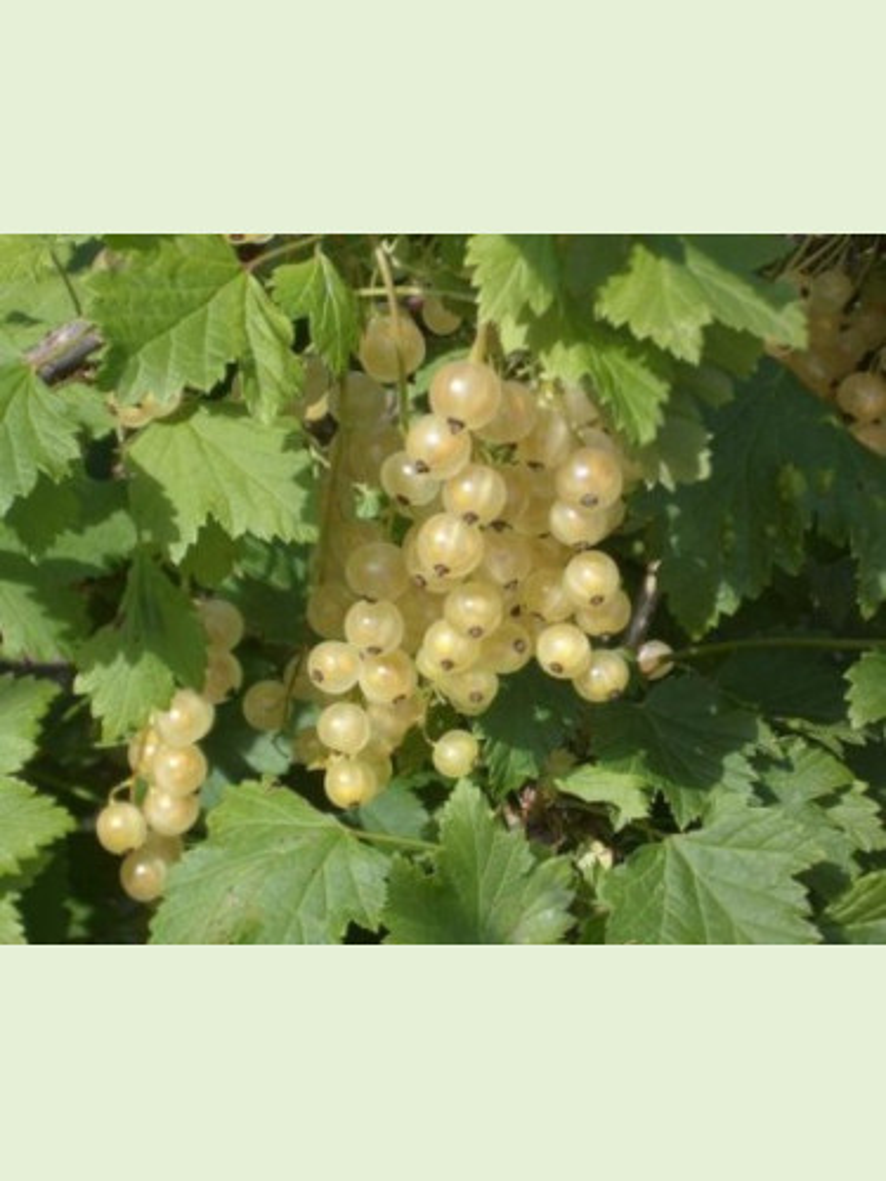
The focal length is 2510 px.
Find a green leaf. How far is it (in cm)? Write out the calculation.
Position in the image: (272, 877)
Endpoints: (166, 891), (386, 863)
Size in the image = √((386 − 166)² + (891 − 863)²) = 222 px
True size ≈ 3.5 cm
Distance = focal length × true size ÷ size in the image = 2510 × 3.5 ÷ 222 = 39.6 cm
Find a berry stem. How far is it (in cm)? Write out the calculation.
Position in the image: (395, 322)
Endpoints: (383, 242), (405, 428)
Size in the image = √((405 − 383)² + (428 − 242)²) = 187 px
True size ≈ 2.7 cm
Distance = focal length × true size ÷ size in the image = 2510 × 2.7 ÷ 187 = 36.2 cm
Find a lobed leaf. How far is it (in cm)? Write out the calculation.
Position in the image: (478, 884)
Endpoints: (391, 882), (570, 889)
Size in the image = √((570 − 391)² + (889 − 882)²) = 179 px
True size ≈ 2.7 cm
Distance = focal length × true size ÷ size in the image = 2510 × 2.7 ÷ 179 = 37.9 cm
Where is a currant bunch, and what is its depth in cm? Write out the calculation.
Position in the image: (447, 558)
Endpoints: (353, 804), (518, 383)
Size in the image = √((518 − 353)² + (804 − 383)²) = 452 px
True size ≈ 6.6 cm
Distance = focal length × true size ÷ size in the image = 2510 × 6.6 ÷ 452 = 36.7 cm
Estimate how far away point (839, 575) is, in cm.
45.8
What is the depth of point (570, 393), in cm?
35.4
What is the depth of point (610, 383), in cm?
32.9
